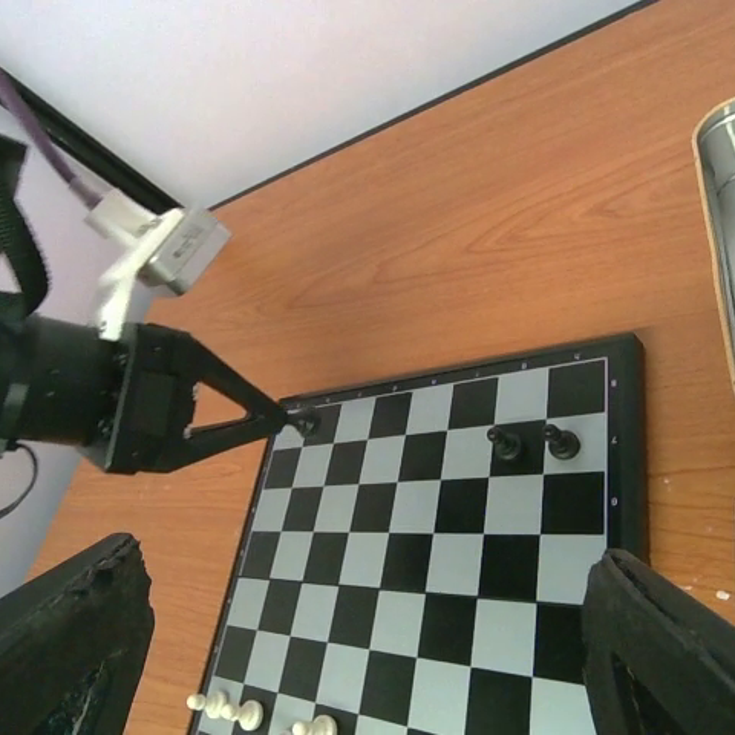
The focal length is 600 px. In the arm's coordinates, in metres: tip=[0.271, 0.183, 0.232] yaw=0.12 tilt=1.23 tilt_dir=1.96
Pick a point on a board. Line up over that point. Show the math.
Board: pixel (406, 590)
Going straight down, the gripper lands at: (719, 718)
Error right in the picture ≈ -0.134 m
Error up in the picture ≈ 0.072 m
Picture right, in the arm's axes = (cos(yaw), sin(yaw)) = (cos(0.12), sin(0.12)) = (0.993, 0.120)
Picture up, in the arm's axes = (-sin(yaw), cos(yaw)) = (-0.120, 0.993)
Move = error right × picture right + error up × picture up = -0.134 × (0.993, 0.120) + 0.072 × (-0.120, 0.993) = (-0.142, 0.055) m
Target = tip + move = (0.271, 0.183) + (-0.142, 0.055) = (0.129, 0.238) m
Distance to move = √((-0.142)² + 0.055²) = 0.152 m
Already lined up (within 0.02 m)? 0.152 ≥ 0.02, so no
